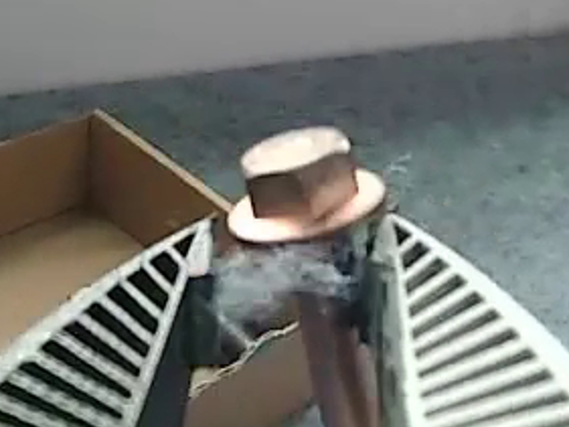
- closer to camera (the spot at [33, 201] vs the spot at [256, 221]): the spot at [256, 221]
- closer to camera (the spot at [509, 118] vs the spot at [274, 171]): the spot at [274, 171]
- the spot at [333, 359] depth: 12.0 cm
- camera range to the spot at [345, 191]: 11.9 cm
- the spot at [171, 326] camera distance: 11.3 cm
